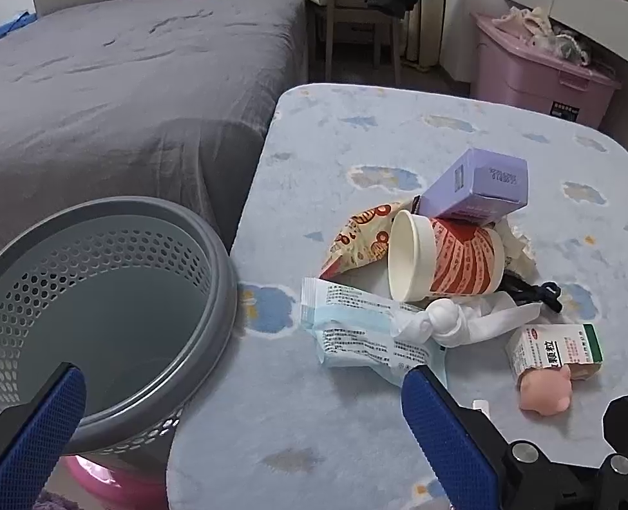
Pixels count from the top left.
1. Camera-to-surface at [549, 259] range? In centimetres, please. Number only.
35.6
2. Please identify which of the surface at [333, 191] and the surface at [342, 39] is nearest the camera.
surface at [333, 191]
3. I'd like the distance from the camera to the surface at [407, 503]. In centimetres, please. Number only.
20.1
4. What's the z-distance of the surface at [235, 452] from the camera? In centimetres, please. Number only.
21.9
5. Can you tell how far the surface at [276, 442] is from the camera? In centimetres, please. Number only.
22.7
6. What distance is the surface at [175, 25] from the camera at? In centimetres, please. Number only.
98.1
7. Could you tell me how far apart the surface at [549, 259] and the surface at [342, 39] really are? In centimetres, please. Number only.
194.0
